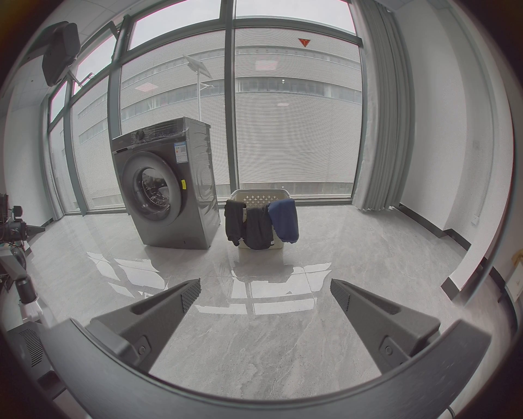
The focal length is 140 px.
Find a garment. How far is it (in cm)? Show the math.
Pixel: (282, 211)
Endpoints: (280, 199), (287, 242)
Size in pixels = √((287 - 280)² + (242 - 199)²) = 44 px
Physical size ≈ 24.4 cm
Depth = focal length · physical size / size in pixels = 140 · 24.4 / 44 = 77.6 cm
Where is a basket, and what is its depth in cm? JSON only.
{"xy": [253, 197], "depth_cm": 103.2}
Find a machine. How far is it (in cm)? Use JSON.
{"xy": [164, 160], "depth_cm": 62.4}
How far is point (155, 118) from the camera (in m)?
1.135
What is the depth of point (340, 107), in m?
1.210
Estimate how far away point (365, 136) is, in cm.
127.2
